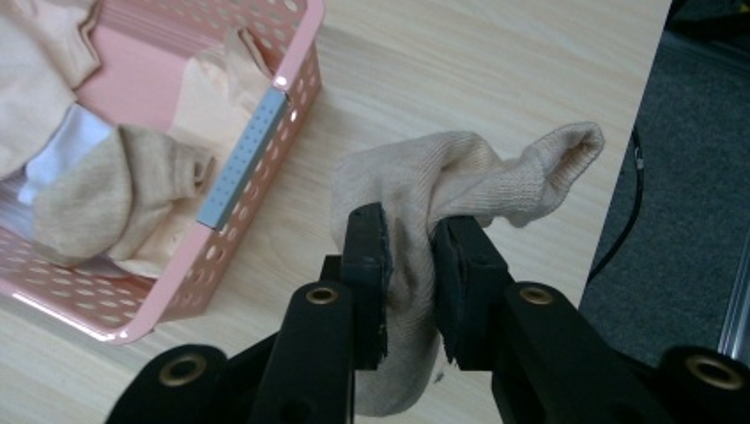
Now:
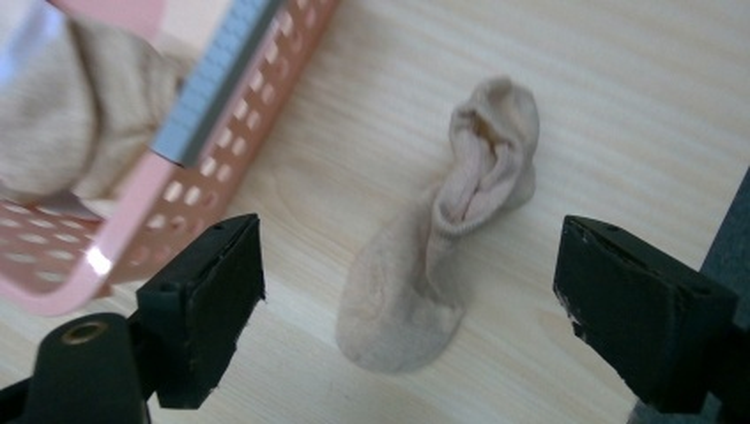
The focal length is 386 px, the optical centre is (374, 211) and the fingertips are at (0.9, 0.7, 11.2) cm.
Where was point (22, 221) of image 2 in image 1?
[71, 280]
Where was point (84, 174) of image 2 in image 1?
[118, 240]
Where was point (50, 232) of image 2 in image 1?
[92, 287]
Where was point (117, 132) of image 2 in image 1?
[147, 206]
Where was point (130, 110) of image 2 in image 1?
[158, 189]
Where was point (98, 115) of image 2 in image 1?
[133, 194]
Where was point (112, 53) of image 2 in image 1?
[148, 149]
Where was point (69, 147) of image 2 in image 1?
[111, 220]
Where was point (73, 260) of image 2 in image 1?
[118, 307]
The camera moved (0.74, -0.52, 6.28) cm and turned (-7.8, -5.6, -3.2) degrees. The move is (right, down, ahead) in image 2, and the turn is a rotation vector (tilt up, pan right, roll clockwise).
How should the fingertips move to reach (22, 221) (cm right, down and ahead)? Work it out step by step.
Match in image 1: (71, 280)
Lens distortion: small
With the camera's turn undone = (71, 280) rotated by (7.8, 5.6, 3.2) degrees = (129, 209)
Shift in x = 129 − 22 = 107 px
Pixels from centre = 129 − 374 = -245 px
Depth = (focal length × move right − pixels from centre × move ahead) ÷ shift = (386 × 0.74 − (-245) × 6.28) ÷ 107 = (285.64 − (-1538.6)) ÷ 107 = 1824.24 ÷ 107 = 17.0 cm
Right of the camera ≈ -15.7 cm
Down from the camera ≈ 0.5 cm
From the fingertips = (right, down, depth) − fingertips = (-15.7, 0.5, 17.0) − (0.9, 0.7, 11.2) = (-16.6, -0.2, 5.8) cm
Between the fingers? no
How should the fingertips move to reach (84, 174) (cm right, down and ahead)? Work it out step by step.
Match in image 1: (118, 240)
Lens distortion: small
With the camera's turn undone = (118, 240) rotated by (7.8, 5.6, 3.2) degrees = (169, 175)
Shift in x = 169 − 84 = 85 px
Pixels from centre = 169 − 374 = -205 px
Depth = (focal length × move right − pixels from centre × move ahead) ÷ shift = (386 × 0.74 − (-205) × 6.28) ÷ 85 = (285.64 − (-1287.4)) ÷ 85 = 1573.04 ÷ 85 = 18.5 cm
Right of the camera ≈ -14.1 cm
Down from the camera ≈ -1.8 cm
From the fingertips = (right, down, depth) − fingertips = (-14.1, -1.8, 18.5) − (0.9, 0.7, 11.2) = (-15.0, -2.5, 7.3) cm
Between the fingers? no
